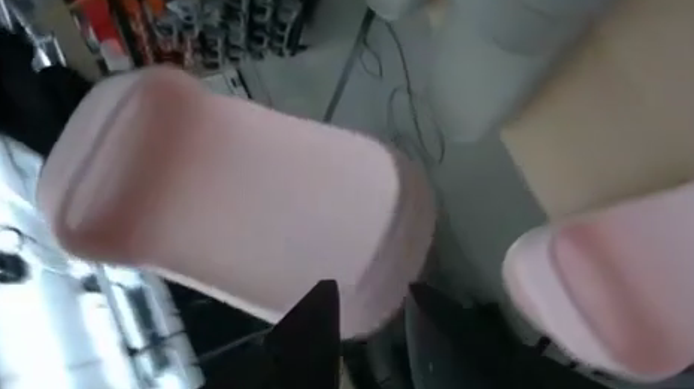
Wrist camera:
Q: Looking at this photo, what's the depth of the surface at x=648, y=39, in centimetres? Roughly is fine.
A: Looks like 25 centimetres.
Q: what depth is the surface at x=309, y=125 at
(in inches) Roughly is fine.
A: Roughly 11 inches.
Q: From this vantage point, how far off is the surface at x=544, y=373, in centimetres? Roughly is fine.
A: Maybe 6 centimetres.
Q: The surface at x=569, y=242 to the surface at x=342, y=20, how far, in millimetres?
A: About 3142 millimetres, straight-line.
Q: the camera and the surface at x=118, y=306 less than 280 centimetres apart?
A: No
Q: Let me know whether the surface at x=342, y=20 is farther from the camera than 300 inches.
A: No
